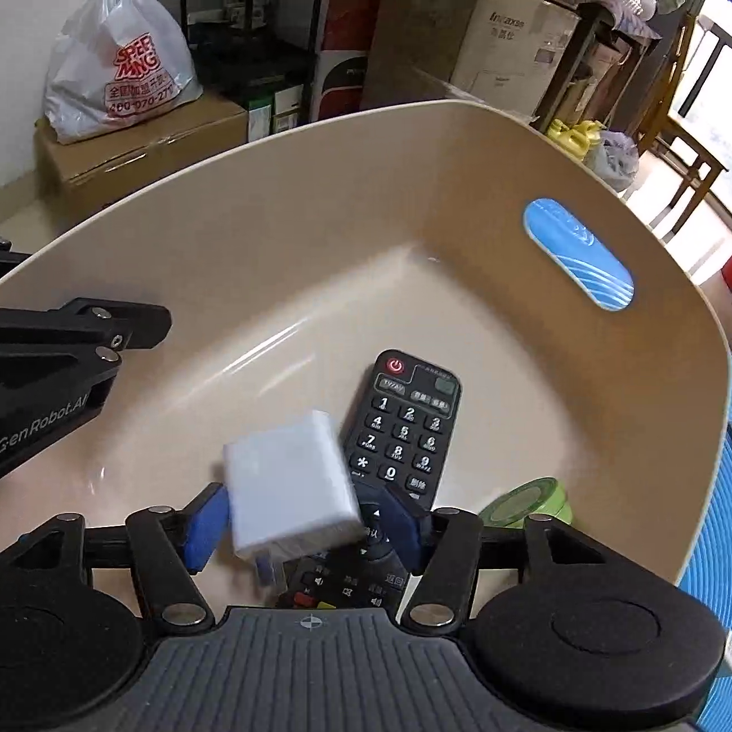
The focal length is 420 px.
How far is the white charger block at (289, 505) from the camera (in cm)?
14.4
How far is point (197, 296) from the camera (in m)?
0.174
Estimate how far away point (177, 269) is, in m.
0.153
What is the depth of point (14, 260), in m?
0.112
